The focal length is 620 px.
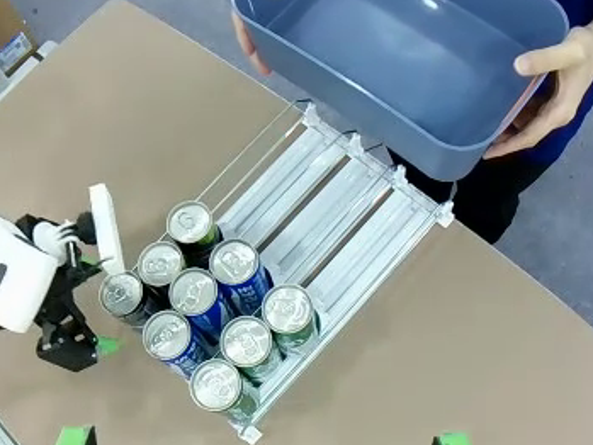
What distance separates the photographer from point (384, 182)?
79.5 centimetres

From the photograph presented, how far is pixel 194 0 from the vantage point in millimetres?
2104

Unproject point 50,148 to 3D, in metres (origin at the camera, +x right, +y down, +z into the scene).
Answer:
(-0.372, -0.118, 0.877)

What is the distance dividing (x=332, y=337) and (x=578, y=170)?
1360 millimetres

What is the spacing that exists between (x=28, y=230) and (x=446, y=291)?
19.38 inches

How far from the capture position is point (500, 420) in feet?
2.205

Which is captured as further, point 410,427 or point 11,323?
point 410,427

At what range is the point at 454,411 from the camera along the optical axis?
0.681m

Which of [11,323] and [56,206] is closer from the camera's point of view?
[11,323]

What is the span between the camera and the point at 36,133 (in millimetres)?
890

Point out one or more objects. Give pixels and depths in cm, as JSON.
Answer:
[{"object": "dispenser", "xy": [344, 201], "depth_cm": 79.0}, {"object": "cans", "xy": [206, 316], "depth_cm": 61.6}]

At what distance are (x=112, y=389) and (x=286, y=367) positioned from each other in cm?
22.9

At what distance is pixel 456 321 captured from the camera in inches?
28.48

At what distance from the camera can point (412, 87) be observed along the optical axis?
59.8 centimetres

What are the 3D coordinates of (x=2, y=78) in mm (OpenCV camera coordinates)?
(-1035, -531, 1972)

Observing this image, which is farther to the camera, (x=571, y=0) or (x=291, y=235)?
(x=291, y=235)

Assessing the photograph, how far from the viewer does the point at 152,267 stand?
0.647 m

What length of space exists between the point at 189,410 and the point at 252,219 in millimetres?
255
